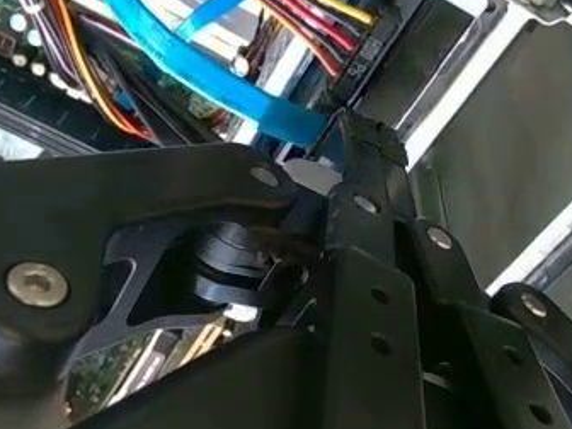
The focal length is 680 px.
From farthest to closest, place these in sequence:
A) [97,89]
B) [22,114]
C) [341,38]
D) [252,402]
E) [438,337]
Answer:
1. [22,114]
2. [97,89]
3. [341,38]
4. [438,337]
5. [252,402]

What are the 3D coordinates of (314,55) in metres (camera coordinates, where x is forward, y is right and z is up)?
(0.171, 0.007, 0.041)

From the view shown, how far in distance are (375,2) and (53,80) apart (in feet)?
0.672

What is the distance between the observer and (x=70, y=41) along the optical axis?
25.6 centimetres

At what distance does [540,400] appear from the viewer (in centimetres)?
8.9

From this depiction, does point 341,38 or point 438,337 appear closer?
point 438,337

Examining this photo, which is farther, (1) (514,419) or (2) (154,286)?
(2) (154,286)

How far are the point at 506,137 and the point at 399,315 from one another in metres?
0.194

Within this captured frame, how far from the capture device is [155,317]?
0.109 metres

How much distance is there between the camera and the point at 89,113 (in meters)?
0.323

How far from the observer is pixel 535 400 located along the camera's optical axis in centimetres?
8.9

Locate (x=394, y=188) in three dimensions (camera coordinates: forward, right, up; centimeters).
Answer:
(14.2, 2.3, 0.6)

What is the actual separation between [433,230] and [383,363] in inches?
2.14

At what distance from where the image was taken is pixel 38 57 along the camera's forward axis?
315mm

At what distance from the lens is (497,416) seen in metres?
0.084

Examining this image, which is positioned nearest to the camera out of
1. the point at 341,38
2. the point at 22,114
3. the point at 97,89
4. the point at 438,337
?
the point at 438,337

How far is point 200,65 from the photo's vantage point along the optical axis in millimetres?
160

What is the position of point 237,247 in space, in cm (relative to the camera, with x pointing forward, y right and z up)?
(11.1, -0.8, -0.5)

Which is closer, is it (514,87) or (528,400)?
(528,400)

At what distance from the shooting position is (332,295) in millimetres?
91

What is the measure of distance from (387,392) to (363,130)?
0.086 meters

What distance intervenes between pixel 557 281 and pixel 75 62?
0.626 ft

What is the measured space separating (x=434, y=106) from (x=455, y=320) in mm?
80
